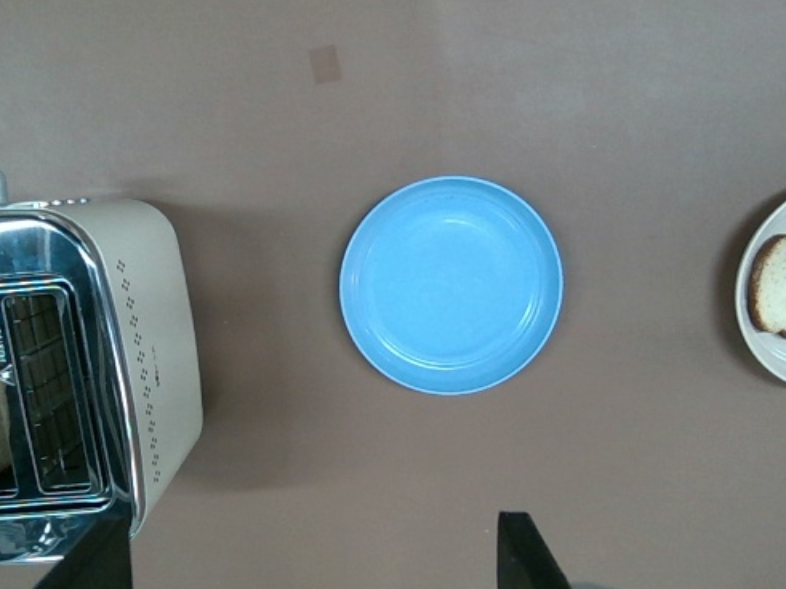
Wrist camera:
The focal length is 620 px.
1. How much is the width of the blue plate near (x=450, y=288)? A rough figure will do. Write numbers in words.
one hundred ninety-nine millimetres
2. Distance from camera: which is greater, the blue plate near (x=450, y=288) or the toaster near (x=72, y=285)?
the blue plate
